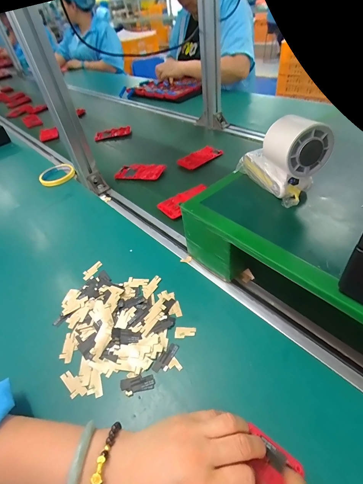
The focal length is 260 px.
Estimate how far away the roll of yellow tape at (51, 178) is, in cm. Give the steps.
Endpoints: (40, 182), (74, 168)
True size ≈ 10.1 cm
Size in the image = sqrt((74 - 40)^2 + (182 - 168)^2) = 37 px
Distance = focal length * true size / size in the image = 260 * 10.1 / 37 = 71.0 cm
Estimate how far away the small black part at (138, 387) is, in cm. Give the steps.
Endpoints: (121, 390), (154, 379)
True size ≈ 4.2 cm
Size in the image = sqrt((154 - 121)^2 + (390 - 379)^2) = 35 px
Distance = focal length * true size / size in the image = 260 * 4.2 / 35 = 31.2 cm
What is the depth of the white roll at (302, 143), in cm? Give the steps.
Endpoints: (272, 123), (325, 162)
True size ≈ 8.0 cm
Size in the image = sqrt((325 - 272)^2 + (162 - 123)^2) = 66 px
Distance = focal length * true size / size in the image = 260 * 8.0 / 66 = 31.5 cm
